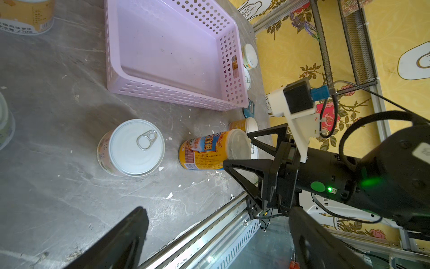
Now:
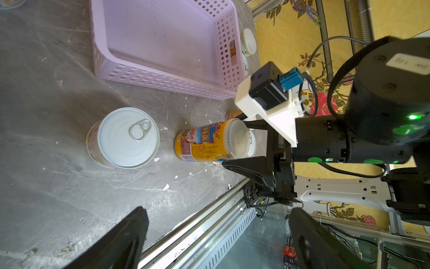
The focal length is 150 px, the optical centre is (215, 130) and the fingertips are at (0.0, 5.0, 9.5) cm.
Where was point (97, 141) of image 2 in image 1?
[108, 150]
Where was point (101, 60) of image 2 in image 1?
[114, 77]
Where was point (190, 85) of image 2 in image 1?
[194, 97]
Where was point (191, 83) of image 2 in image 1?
[195, 96]
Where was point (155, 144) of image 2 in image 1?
[160, 154]
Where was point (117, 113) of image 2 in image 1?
[126, 124]
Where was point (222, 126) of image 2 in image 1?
[224, 136]
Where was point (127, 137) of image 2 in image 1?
[135, 146]
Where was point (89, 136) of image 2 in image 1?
[100, 146]
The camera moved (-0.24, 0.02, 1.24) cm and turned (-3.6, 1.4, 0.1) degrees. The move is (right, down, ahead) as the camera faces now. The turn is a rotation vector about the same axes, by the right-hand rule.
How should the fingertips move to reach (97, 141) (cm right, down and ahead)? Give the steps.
In image 1: (108, 150)
Lens distortion: small
Without the rotation = (108, 150) rotated by (3.6, -1.4, -0.1) degrees = (103, 141)
Shift in x = 103 - 97 = 6 px, too small to triangulate
Depth ≈ 16.9 cm
Right of the camera = (x - centre x) * depth / focal length = (97 - 215) * 16.9 / 150 = -13.3 cm
Down from the camera = (y - centre y) * depth / focal length = (141 - 130) * 16.9 / 150 = 1.2 cm
From the fingertips = (right, down, depth) - fingertips = (-13.3, 1.2, 16.9) - (0.0, 5.0, 9.5) = (-13.3, -3.8, 7.4) cm
Would closing now pinch that exact spot? no
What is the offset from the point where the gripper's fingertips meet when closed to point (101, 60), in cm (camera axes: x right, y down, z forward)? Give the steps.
In image 1: (114, 77)
Lens distortion: small
Without the rotation = (114, 77) rotated by (3.6, -1.4, -0.1) degrees = (106, 65)
Shift in x = 106 - 101 = 5 px, too small to triangulate
Depth ≈ 17.9 cm
Right of the camera ≈ -13.7 cm
Down from the camera ≈ -7.8 cm
From the fingertips = (right, down, depth) - fingertips = (-13.7, -7.8, 17.9) - (0.0, 5.0, 9.5) = (-13.7, -12.8, 8.4) cm
Would closing now pinch that exact spot? no
